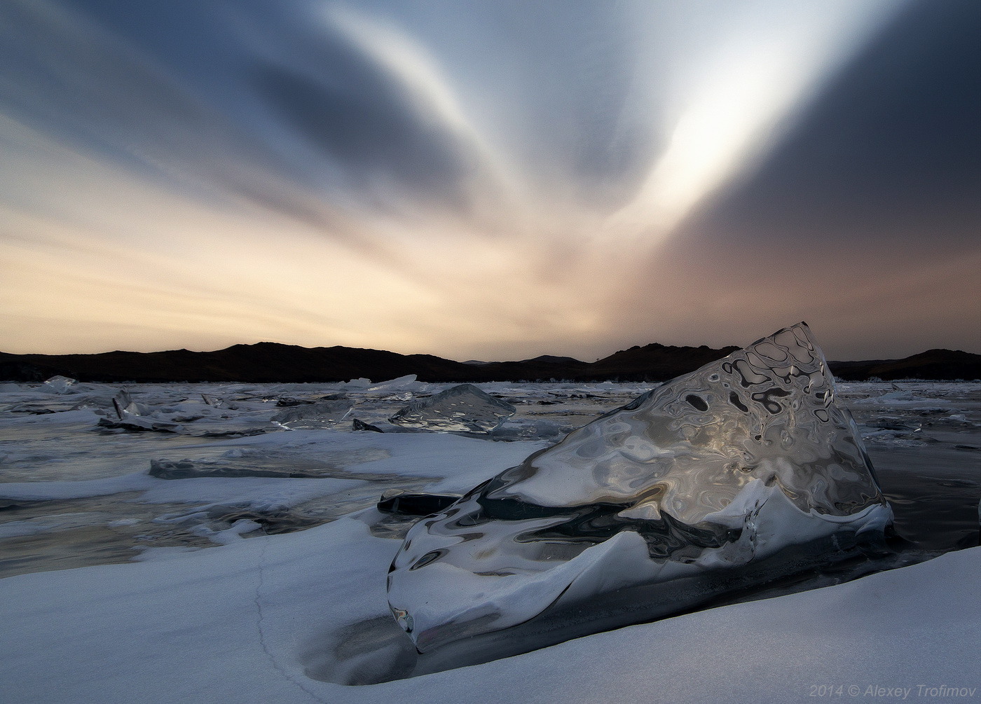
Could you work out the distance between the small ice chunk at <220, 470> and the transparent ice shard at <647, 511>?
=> 153.3 cm
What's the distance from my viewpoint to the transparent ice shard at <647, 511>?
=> 93.6 cm
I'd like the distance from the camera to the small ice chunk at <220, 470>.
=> 190.7 cm
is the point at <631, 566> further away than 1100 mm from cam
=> No
